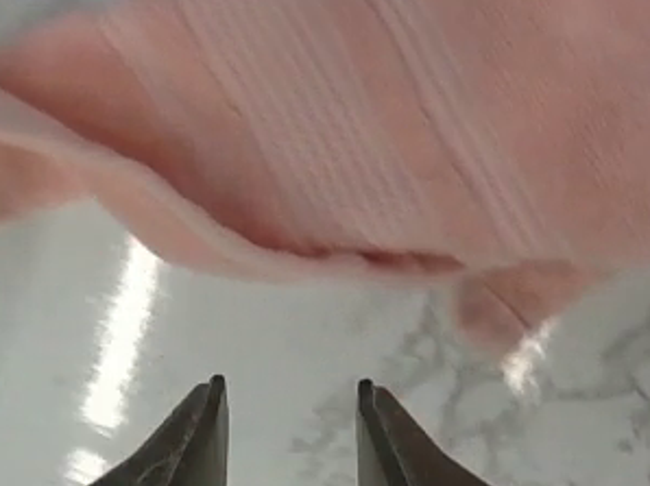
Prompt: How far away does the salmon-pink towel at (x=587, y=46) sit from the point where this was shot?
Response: Roughly 19.7 cm from the viewpoint.

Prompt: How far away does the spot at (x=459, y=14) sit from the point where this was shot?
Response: Roughly 20.4 cm from the viewpoint.

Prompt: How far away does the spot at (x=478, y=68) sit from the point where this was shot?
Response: Roughly 20.0 cm from the viewpoint.

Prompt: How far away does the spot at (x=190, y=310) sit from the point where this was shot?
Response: Roughly 25.5 cm from the viewpoint.

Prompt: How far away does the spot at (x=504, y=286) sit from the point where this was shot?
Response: Roughly 23.7 cm from the viewpoint.

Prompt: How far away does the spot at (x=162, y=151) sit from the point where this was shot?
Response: Roughly 22.8 cm from the viewpoint.

